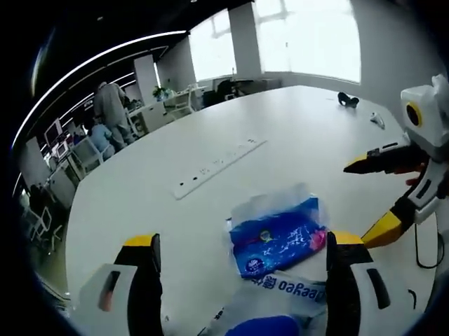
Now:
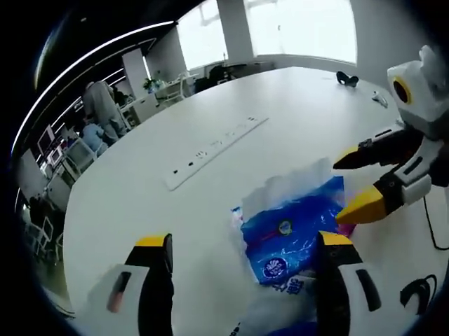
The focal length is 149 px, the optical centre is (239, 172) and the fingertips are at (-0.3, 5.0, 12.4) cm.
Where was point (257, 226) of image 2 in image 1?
[243, 232]
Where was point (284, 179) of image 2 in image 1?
[268, 197]
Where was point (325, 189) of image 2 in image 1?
[303, 207]
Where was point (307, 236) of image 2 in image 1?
[283, 244]
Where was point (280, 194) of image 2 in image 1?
[263, 209]
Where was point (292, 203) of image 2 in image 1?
[271, 217]
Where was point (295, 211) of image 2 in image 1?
[274, 223]
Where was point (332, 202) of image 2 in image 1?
[308, 219]
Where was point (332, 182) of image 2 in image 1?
[307, 202]
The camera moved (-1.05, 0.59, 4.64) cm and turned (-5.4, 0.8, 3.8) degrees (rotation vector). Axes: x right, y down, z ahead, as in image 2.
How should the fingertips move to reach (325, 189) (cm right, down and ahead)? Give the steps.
Same point in image 1: (303, 207)
Lens distortion: too large to triangulate
Depth by eye ≈ 14.6 cm
Right of the camera ≈ 9.7 cm
Down from the camera ≈ 1.9 cm
From the fingertips = (right, down, depth) - fingertips = (9.7, 1.9, 14.6) - (-0.3, 5.0, 12.4) = (10.0, -3.1, 2.2) cm
Between the fingers? no
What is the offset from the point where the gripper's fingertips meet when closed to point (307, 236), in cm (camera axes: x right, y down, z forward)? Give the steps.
Same point in image 1: (283, 244)
Lens distortion: too large to triangulate
Depth by eye ≈ 12.9 cm
Right of the camera ≈ 6.9 cm
Down from the camera ≈ 6.5 cm
From the fingertips = (right, down, depth) - fingertips = (6.9, 6.5, 12.9) - (-0.3, 5.0, 12.4) = (7.2, 1.5, 0.5) cm
Between the fingers? no
